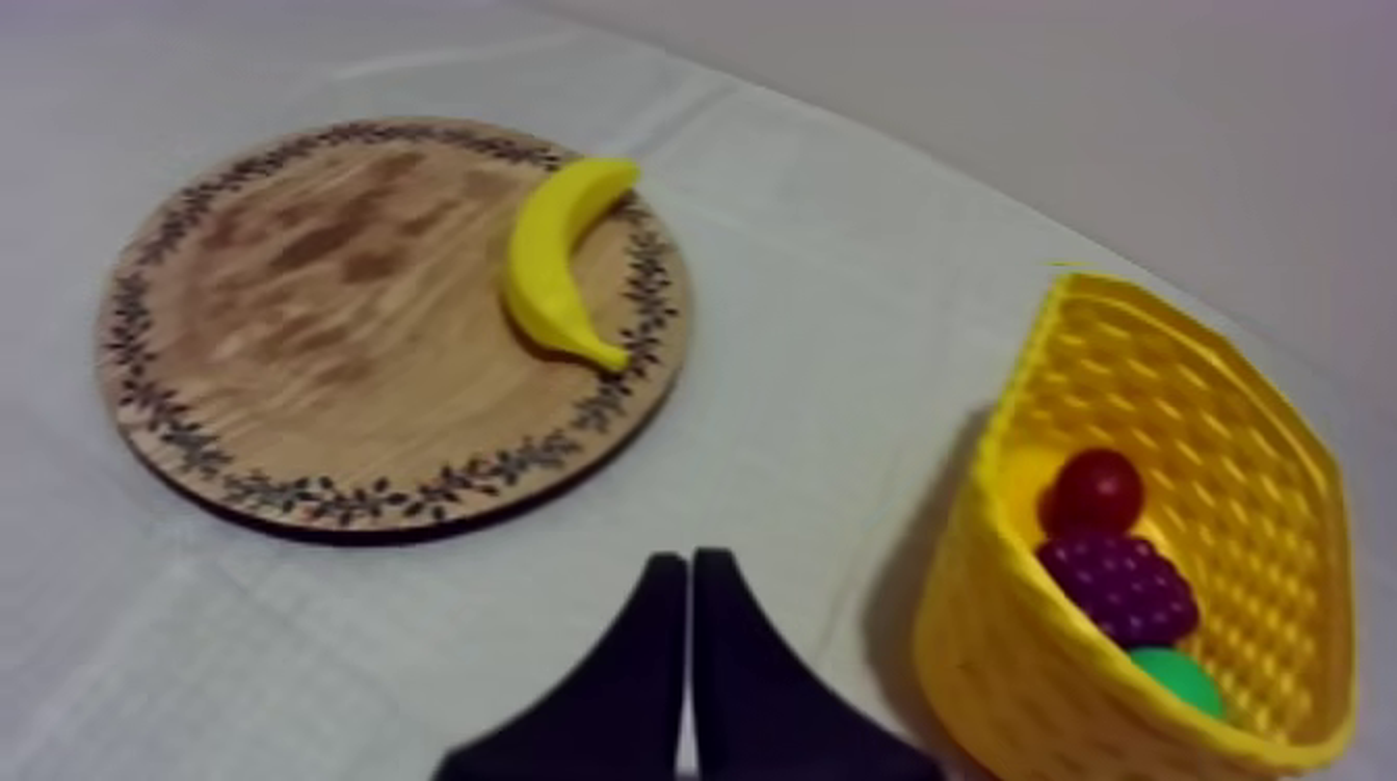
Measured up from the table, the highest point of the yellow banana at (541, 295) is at 38 millimetres.
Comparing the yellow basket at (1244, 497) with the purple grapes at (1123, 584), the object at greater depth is the yellow basket.
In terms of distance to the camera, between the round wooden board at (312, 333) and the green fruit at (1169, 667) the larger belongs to the round wooden board.
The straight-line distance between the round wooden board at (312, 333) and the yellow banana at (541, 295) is 110 millimetres.
